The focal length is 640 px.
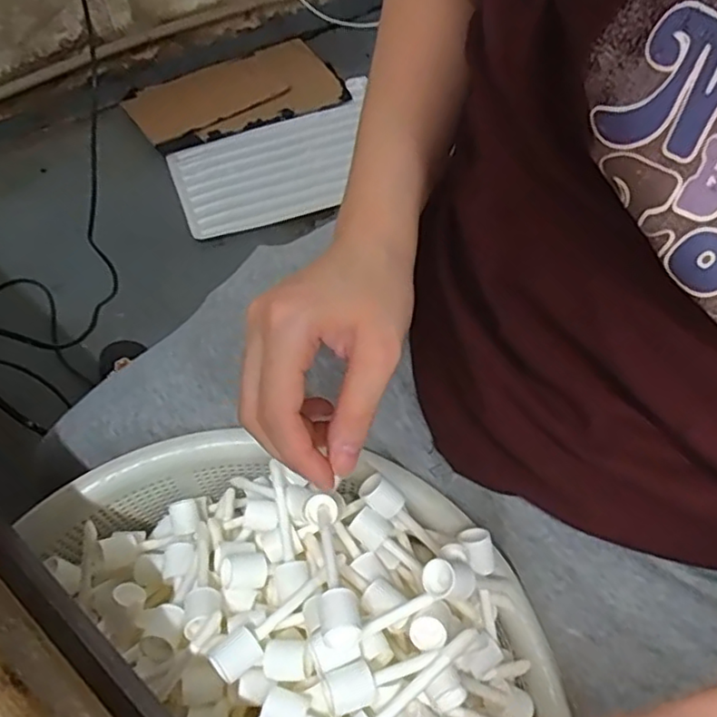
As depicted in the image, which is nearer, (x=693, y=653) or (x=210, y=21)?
(x=693, y=653)

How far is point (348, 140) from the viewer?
1.32 metres

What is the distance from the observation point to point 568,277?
26.4 cm

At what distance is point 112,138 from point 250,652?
3.828ft

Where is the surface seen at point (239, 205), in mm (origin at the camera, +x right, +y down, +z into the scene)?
(-233, -298, 1241)

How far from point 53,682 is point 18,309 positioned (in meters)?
1.06

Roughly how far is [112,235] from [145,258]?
0.231 feet

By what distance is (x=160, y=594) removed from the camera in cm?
38.5

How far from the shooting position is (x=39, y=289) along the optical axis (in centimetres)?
115.8

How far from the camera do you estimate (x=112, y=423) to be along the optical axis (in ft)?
1.44

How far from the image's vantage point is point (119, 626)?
1.135 ft

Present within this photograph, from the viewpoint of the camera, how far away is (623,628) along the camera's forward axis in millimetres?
316

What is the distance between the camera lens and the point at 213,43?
141.9 cm

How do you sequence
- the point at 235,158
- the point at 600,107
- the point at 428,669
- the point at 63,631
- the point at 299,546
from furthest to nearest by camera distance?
the point at 235,158 > the point at 299,546 > the point at 428,669 > the point at 63,631 > the point at 600,107

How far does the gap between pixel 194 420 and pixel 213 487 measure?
5.1cm

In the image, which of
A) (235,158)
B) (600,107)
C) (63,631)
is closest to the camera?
(600,107)

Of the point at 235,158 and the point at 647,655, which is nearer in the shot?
the point at 647,655

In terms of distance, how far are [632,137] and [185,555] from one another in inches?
12.29

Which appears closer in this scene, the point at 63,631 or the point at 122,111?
the point at 63,631

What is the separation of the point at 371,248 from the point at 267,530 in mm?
177

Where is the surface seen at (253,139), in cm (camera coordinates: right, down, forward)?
(-21.9, -45.8, 132.8)

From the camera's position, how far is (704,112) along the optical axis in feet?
0.63

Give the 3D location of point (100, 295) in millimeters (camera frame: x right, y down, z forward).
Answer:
(-474, -116, 1168)
